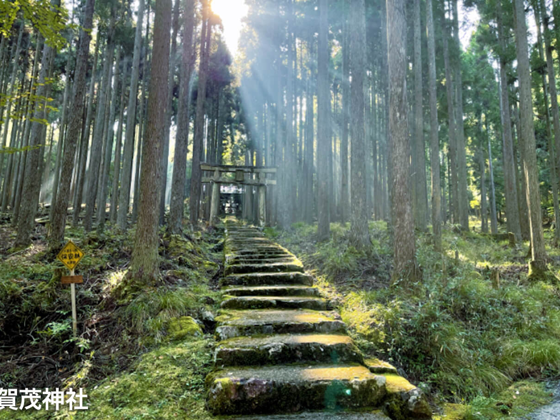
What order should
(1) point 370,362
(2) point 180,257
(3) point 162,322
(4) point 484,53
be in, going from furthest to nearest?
(4) point 484,53, (2) point 180,257, (3) point 162,322, (1) point 370,362

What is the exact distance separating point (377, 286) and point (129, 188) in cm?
1150

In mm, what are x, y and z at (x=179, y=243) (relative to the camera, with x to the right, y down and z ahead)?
(-2756, 926, 8692)

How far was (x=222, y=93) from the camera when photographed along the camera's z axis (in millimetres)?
24407

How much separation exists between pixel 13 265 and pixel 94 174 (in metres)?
7.10

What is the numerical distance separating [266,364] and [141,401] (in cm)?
123

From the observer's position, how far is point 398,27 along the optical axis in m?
5.68

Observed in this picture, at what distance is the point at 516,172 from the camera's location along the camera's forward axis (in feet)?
59.2

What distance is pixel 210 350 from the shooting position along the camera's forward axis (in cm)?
378

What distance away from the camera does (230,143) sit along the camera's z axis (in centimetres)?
3160

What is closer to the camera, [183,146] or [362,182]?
[362,182]

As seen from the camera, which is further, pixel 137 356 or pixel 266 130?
pixel 266 130

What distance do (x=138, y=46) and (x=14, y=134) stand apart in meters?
10.5

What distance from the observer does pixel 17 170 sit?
1649cm

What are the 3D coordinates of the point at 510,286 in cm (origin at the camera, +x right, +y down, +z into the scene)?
(493, 164, 672)

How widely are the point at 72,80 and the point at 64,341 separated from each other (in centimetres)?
2021

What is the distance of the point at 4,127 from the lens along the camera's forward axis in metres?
18.4

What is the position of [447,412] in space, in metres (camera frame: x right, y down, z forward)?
(1.64, 1.99, 3.10)

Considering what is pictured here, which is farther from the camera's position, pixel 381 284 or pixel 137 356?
pixel 381 284

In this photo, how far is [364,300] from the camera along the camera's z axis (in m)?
5.25

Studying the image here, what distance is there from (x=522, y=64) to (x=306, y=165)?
1440 cm

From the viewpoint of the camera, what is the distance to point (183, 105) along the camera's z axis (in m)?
10.7

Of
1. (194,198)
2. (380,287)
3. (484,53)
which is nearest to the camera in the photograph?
(380,287)
